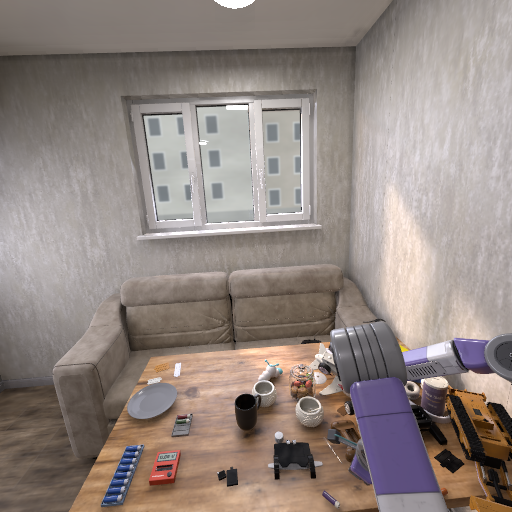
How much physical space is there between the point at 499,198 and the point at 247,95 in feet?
5.792

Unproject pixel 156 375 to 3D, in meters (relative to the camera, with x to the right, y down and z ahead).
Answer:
(-0.493, 0.592, 1.295)

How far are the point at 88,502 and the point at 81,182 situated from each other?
1.981m

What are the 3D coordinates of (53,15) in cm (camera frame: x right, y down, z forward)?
(-110.8, -131.6, 143.1)

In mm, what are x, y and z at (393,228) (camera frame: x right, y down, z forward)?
(839, -168, 1595)

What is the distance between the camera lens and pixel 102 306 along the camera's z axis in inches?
78.06

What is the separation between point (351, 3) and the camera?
146.4cm

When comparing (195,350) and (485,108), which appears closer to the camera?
(485,108)

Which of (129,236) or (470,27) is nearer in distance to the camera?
(470,27)

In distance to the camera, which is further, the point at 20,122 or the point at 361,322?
the point at 20,122

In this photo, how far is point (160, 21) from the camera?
1.528 metres

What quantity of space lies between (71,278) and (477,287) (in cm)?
267.5

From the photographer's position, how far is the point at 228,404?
109.3 centimetres

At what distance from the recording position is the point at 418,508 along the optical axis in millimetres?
295

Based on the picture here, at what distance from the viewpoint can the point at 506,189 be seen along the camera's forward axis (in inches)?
35.72

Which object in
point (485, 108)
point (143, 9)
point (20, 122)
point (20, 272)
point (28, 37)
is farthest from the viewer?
point (20, 272)

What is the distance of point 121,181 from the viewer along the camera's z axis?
202.6 centimetres

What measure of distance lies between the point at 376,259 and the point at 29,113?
2681mm

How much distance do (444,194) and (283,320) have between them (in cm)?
130.6

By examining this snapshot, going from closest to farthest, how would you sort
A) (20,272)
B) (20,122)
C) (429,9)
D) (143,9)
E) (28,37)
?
(429,9) → (143,9) → (28,37) → (20,122) → (20,272)

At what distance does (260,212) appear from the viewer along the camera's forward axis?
221.3cm

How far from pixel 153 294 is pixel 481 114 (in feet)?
6.753

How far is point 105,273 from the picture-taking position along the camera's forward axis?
7.175 ft
